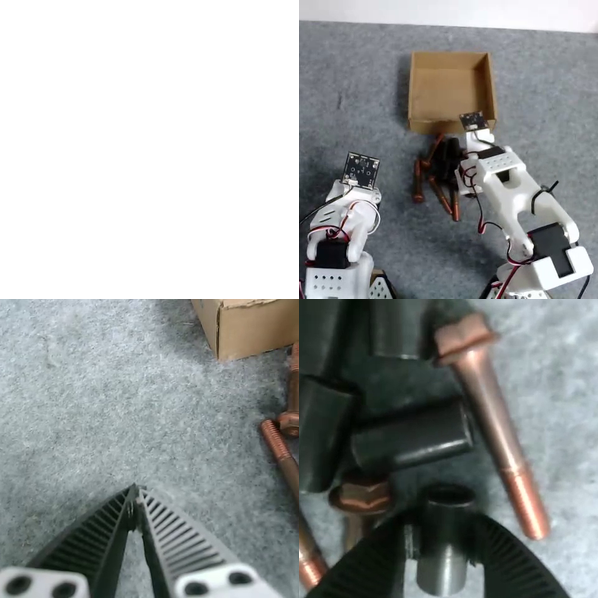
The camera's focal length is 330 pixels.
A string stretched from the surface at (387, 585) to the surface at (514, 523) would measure fifty-two millimetres.
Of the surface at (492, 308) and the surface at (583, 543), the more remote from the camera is the surface at (583, 543).
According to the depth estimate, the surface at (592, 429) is ninety-nine millimetres from the camera.
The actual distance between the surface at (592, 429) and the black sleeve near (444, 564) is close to sixty-six millimetres.
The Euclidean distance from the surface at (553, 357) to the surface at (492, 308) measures twenty-two millimetres.
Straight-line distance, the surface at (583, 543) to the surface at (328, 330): one hundred four millimetres.
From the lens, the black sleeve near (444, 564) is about one hundred fifteen millimetres away.
